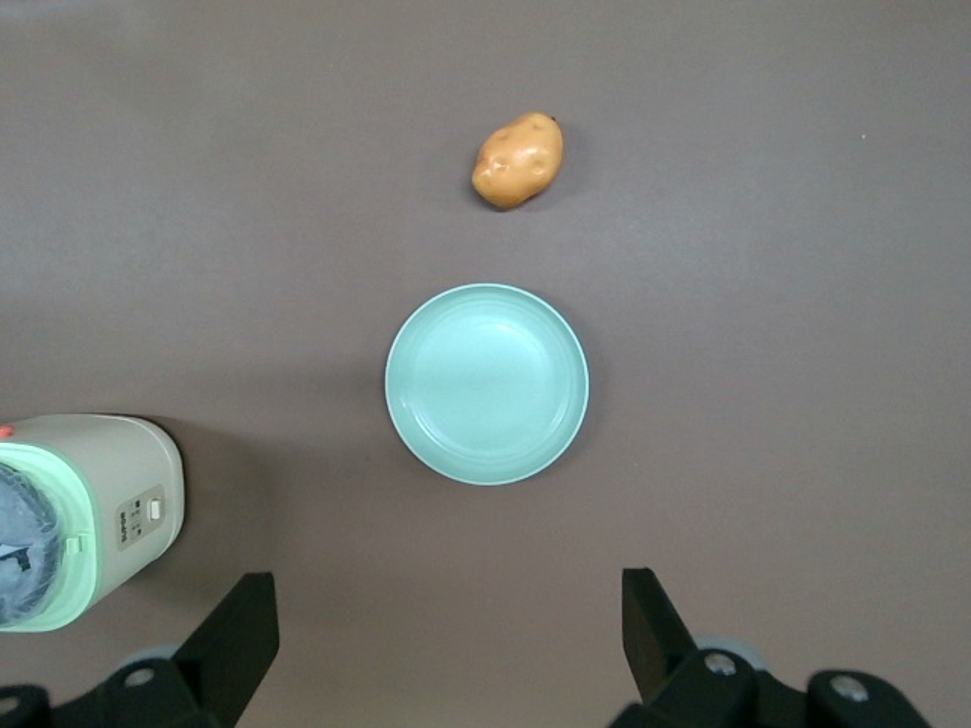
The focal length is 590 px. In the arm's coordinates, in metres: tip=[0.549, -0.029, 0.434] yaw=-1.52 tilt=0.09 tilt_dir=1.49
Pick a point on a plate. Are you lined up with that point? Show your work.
Plate: at (487, 379)
Where the gripper would land: (523, 367)
Error right in the picture: about -0.037 m
Error up in the picture: about -0.012 m
Picture right, in the arm's axes = (cos(yaw), sin(yaw)) = (cos(-1.52), sin(-1.52)) = (0.051, -0.999)
Picture up, in the arm's axes = (-sin(yaw), cos(yaw)) = (0.999, 0.051)
Move = error right * picture right + error up * picture up = -0.037 * (0.051, -0.999) + (-0.012) * (0.999, 0.051) = (-0.014, 0.036) m
Target = tip + move = (0.549, -0.029) + (-0.014, 0.036) = (0.535, 0.007) m
Distance to move = sqrt((-0.014)^2 + 0.036^2) = 0.039 m
Lined up (within 0.02 m)? 0.039 >= 0.02, so no
